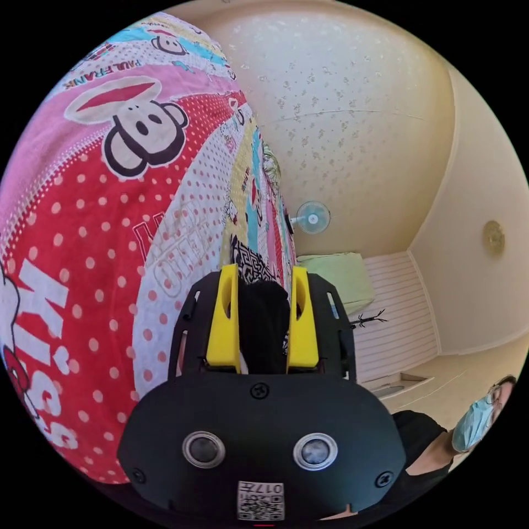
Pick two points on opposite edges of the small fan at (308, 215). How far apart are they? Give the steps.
Actual size: about 32.7 cm
Edge pixels: (308, 201), (308, 233)
Apparent size = 233 - 201 = 32 px
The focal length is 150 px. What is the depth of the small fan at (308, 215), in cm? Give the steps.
Distance from the camera = focal length * actual size / apparent size = 150 * 32.7 / 32 = 153.3 cm
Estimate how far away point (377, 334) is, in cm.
208.3
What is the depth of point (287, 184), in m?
1.411
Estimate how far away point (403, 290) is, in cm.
219.1
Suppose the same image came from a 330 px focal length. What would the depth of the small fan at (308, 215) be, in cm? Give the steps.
Distance from the camera = focal length * actual size / apparent size = 330 * 32.7 / 32 = 337.2 cm
